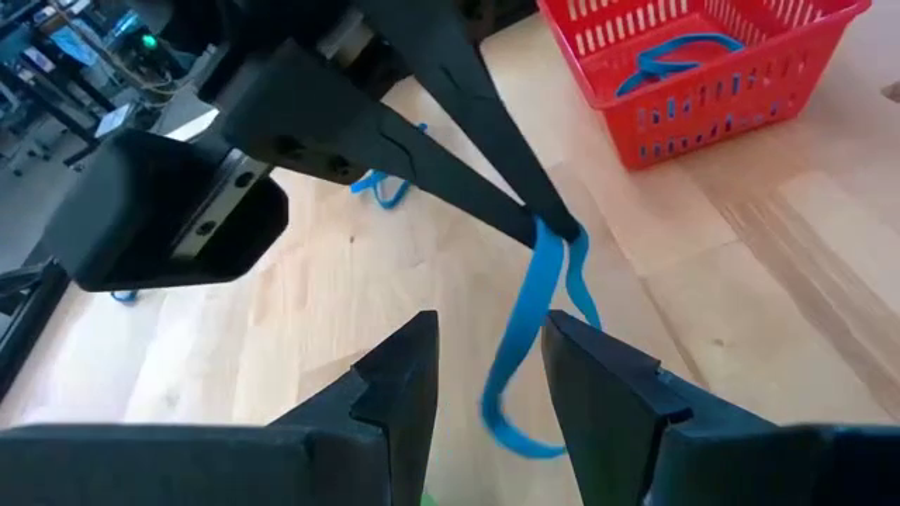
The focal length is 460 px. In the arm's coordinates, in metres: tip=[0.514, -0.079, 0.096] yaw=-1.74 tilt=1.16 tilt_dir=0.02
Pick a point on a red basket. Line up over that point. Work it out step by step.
Red basket: pixel (748, 86)
Spot straight below the gripper: (579, 466)
Gap right in the picture ≈ 0.114 m
Gap up in the picture ≈ 0.138 m
Picture right, in the arm's axes = (cos(yaw), sin(yaw)) = (cos(-1.74), sin(-1.74)) = (-0.168, -0.986)
Picture up, in the arm's axes = (-sin(yaw), cos(yaw)) = (0.986, -0.168)
Move = gap right × picture right + gap up × picture up = 0.114 × (-0.168, -0.986) + 0.138 × (0.986, -0.168) = (0.117, -0.136) m
Target = tip + move = (0.514, -0.079) + (0.117, -0.136) = (0.631, -0.215) m
Distance to move = √(0.117² + (-0.136)²) = 0.179 m
Already lined up (within 0.02 m)? 0.179 ≥ 0.02, so no
